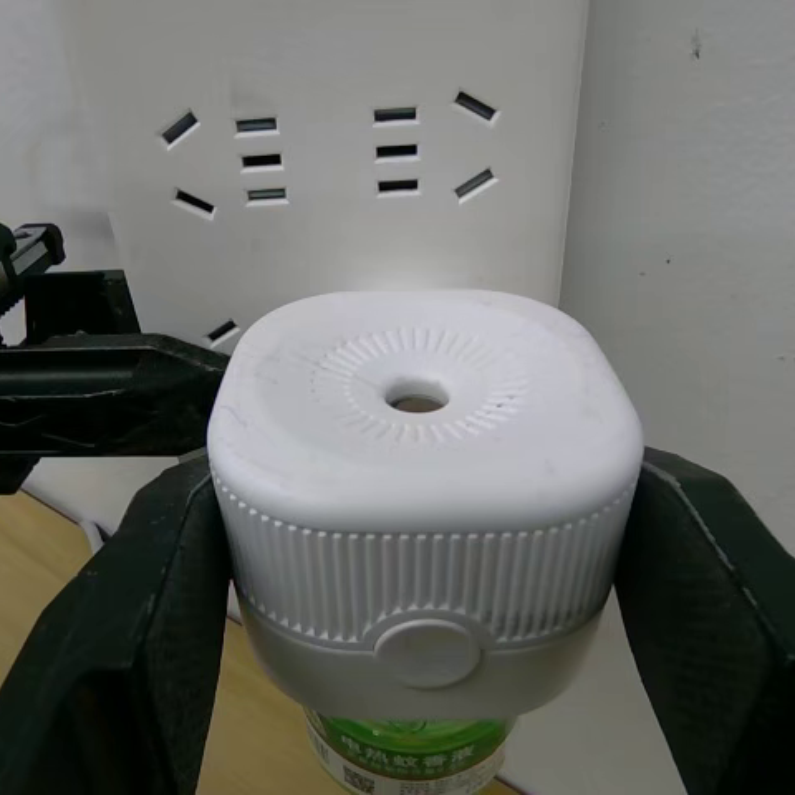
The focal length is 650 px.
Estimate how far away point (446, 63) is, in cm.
10.8
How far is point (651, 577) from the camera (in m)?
0.082
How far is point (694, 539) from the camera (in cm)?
7.2
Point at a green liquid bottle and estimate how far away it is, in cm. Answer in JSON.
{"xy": [376, 757], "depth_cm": 10.4}
